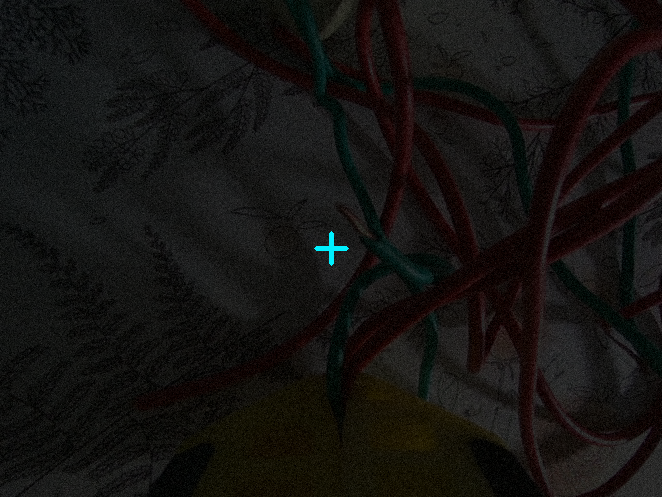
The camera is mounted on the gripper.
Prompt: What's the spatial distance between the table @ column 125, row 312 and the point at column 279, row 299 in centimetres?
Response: 3 cm

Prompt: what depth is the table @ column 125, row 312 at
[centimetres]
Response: 9 cm

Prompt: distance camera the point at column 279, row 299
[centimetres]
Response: 10 cm

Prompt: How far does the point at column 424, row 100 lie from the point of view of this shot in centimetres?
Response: 11 cm

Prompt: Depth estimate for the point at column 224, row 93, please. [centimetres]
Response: 10 cm

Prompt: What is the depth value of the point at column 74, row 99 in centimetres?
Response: 9 cm

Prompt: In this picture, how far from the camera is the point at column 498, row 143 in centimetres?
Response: 11 cm

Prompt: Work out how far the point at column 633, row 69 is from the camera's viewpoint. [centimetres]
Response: 12 cm

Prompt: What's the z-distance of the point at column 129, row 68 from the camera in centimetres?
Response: 9 cm

